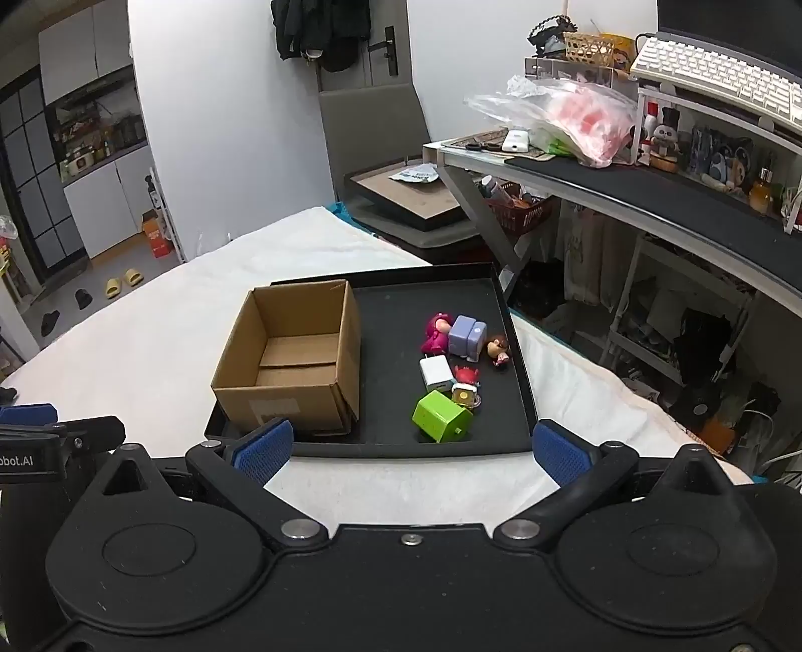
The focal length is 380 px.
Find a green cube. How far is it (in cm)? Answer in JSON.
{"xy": [444, 420], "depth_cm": 40.0}
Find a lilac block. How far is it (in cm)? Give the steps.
Pixel: (460, 331)
Edge pixels: (455, 354), (465, 316)
Apparent size = √((465 − 455)² + (354 − 316)²) = 39 px
Real size ≈ 5.7 cm
Distance = focal length × real size ÷ apparent size = 380 × 5.7 ÷ 39 = 55.5 cm
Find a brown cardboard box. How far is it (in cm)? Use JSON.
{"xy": [290, 354], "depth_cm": 54.3}
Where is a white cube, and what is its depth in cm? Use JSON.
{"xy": [435, 370], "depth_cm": 49.4}
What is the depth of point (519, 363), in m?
0.489
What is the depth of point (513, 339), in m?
0.519
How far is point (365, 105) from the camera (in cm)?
105.7
